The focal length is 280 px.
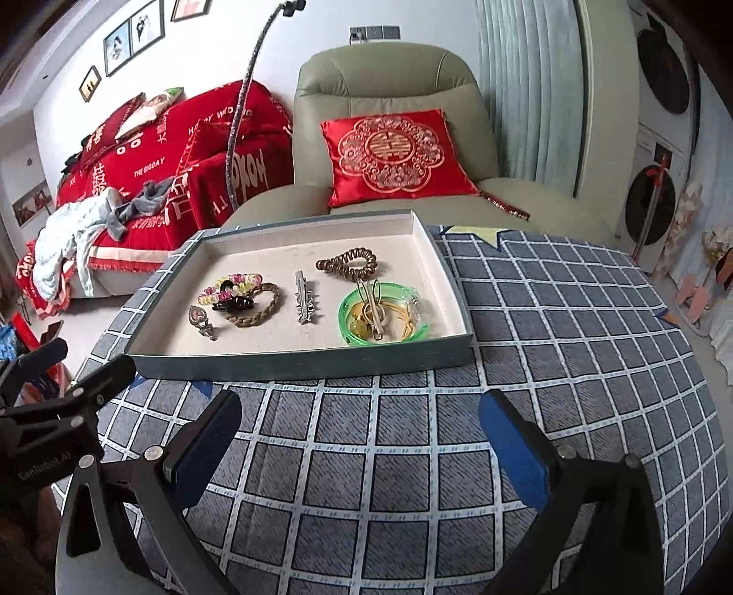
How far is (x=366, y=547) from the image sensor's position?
0.374 ft

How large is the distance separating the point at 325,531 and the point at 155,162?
1.851 m

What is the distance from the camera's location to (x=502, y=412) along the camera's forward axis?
8.5 centimetres

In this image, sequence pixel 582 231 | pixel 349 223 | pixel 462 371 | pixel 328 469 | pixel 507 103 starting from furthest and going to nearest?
pixel 507 103
pixel 582 231
pixel 349 223
pixel 462 371
pixel 328 469

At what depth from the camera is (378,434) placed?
16.7 cm

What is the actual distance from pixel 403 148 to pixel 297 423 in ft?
2.554

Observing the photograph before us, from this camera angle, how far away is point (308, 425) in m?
0.175

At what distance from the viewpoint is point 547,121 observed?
1.959 ft

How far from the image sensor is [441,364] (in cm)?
19.4

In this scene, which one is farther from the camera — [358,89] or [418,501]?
[358,89]

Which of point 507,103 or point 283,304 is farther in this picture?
point 507,103

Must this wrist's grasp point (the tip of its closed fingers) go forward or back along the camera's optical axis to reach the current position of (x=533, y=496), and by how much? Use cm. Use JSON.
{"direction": "back", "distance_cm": 7.2}

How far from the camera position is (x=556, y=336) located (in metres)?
0.207

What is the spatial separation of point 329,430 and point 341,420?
10mm

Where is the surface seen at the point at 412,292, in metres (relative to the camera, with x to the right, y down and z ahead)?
(0.046, -0.017, 0.237)

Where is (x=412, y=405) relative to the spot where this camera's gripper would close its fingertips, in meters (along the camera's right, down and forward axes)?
(0.035, 0.026, 0.051)

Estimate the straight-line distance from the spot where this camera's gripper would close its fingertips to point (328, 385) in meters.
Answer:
0.074

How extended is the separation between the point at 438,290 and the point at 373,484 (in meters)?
0.175

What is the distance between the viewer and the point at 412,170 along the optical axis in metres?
0.694

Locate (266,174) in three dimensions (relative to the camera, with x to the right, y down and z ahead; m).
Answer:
(-0.395, -0.591, 1.061)

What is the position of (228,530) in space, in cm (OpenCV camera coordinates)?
(-7.9, 13.3, 11.9)

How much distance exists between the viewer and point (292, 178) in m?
1.229

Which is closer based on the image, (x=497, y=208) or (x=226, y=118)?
(x=497, y=208)

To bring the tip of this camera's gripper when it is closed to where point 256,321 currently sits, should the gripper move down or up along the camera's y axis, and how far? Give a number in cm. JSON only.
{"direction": "up", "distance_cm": 2.8}

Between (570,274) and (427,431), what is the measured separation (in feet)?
0.878

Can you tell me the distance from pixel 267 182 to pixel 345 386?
1.137 metres

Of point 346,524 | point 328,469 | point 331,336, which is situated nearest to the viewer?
point 346,524
